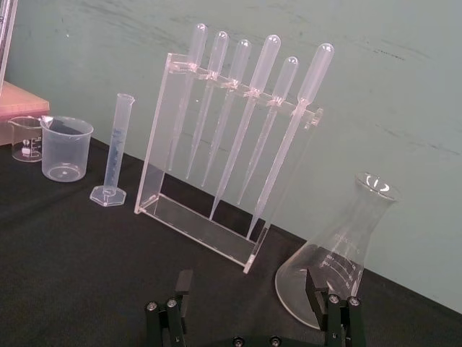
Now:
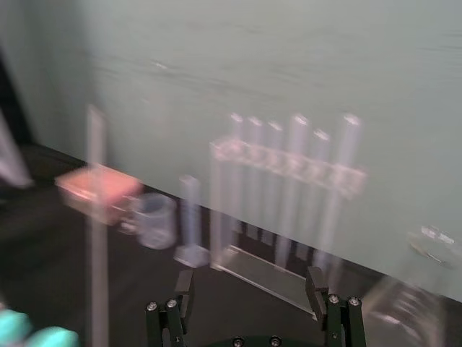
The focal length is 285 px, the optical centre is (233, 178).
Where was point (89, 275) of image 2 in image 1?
out of view
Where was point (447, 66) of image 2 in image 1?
[379, 69]
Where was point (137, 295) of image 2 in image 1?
[27, 226]
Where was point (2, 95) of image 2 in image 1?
out of view
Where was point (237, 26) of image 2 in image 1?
out of view
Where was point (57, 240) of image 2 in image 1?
out of view
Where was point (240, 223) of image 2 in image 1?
[168, 176]
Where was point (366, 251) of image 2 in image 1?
hidden
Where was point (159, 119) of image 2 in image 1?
[82, 62]
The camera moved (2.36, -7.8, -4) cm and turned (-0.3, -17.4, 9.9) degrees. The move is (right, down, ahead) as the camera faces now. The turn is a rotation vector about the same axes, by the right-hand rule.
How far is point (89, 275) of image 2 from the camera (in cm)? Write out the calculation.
In image 1: out of view, so can't triangulate
Depth by eye ≈ 38.8 cm
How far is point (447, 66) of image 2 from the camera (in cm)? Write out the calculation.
In image 1: (379, 69)
Lens distortion: small
With the camera's turn undone = (379, 69) rotated by (0.3, 17.4, -9.9) degrees = (484, 4)
Disparity in y = 4 - 66 = -62 px
Pixels from centre = 4 - 178 = -174 px
Depth = (focal length × move down - pixels from centre × move ahead) / disparity = (285 × (-7.8) - (-174) × (-4)) / (-62) = (-2223 - 696) / (-62) = -2919 / (-62) = 47.1 cm
